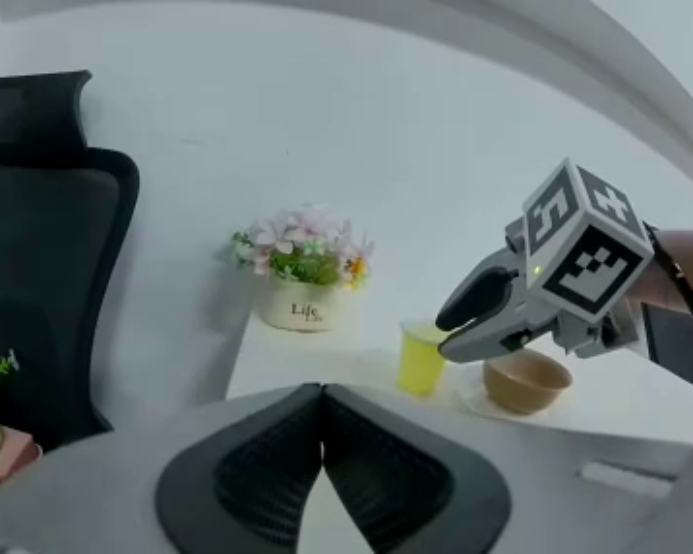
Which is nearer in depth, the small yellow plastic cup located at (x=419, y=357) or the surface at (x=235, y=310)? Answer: The small yellow plastic cup located at (x=419, y=357) is closest.
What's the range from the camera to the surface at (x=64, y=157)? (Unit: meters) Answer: Roughly 0.325 meters from the viewpoint.
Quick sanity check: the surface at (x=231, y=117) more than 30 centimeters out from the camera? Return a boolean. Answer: True
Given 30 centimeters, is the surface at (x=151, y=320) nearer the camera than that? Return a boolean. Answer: False
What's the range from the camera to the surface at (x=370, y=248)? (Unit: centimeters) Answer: Close to 45.8 centimeters.
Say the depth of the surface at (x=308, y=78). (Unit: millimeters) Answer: Its depth is about 458 millimeters.
